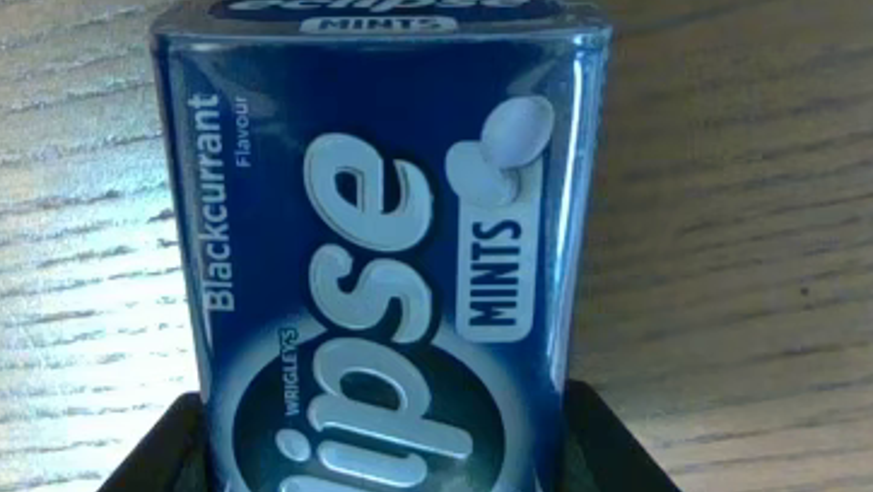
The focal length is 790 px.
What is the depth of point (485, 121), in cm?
6.2
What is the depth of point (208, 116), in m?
0.064
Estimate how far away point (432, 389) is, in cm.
7.0
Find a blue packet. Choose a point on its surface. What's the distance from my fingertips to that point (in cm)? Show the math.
Where the fingertips would meet: at (367, 452), depth ≈ 9.5 cm
Blue packet: at (379, 109), depth ≈ 6.2 cm
Forward = object depth - fingertip depth = 6.2 - 9.5 = -3.3 cm
Right of the fingertips ≈ 0.1 cm
Down from the fingertips ≈ -3.9 cm
Distance = √(forward² + right² + down²) = √((-3.3)² + 0.1² + (-3.9)²) = 5.1 cm
